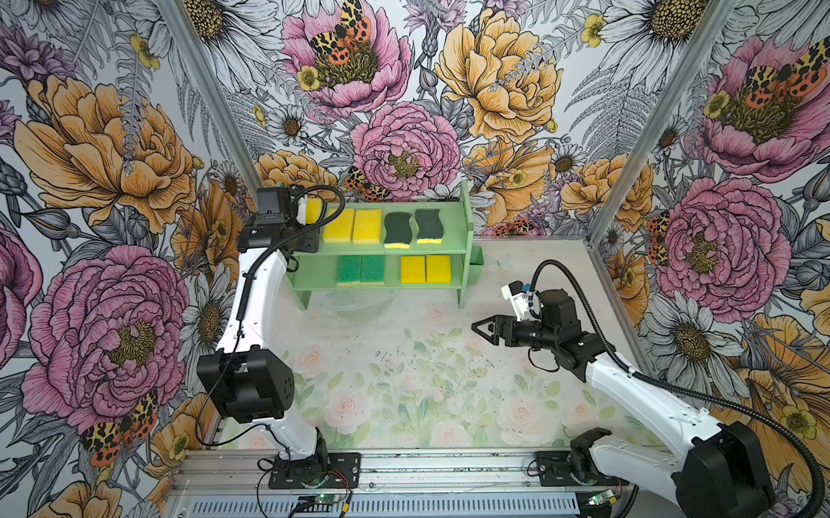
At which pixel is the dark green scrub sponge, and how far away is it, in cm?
(430, 232), 84.6 cm
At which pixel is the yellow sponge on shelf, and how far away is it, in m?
(438, 267), 0.962 m
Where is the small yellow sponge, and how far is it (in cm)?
(412, 267), 96.0 cm
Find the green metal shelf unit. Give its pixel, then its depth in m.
(369, 247), 0.834 m
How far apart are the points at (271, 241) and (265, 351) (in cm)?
19.4
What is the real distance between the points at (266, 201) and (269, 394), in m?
0.345
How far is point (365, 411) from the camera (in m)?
0.843
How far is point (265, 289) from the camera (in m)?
0.505
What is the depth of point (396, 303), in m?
1.062
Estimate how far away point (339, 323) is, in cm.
101.7
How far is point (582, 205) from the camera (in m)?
1.187
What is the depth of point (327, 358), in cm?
93.4
